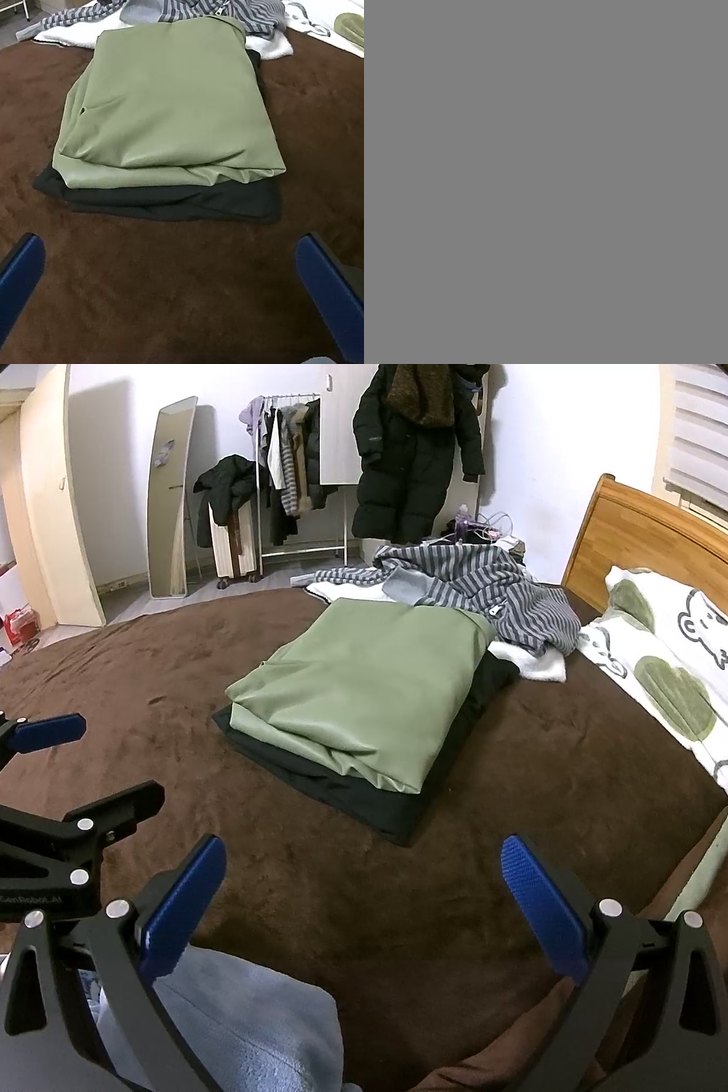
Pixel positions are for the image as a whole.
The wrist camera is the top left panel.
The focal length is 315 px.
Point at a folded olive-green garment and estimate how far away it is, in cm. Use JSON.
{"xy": [169, 111], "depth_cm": 34.7}
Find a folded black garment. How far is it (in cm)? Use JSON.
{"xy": [180, 201], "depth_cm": 34.9}
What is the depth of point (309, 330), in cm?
26.0
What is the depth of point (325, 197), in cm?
38.2
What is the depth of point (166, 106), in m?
0.352
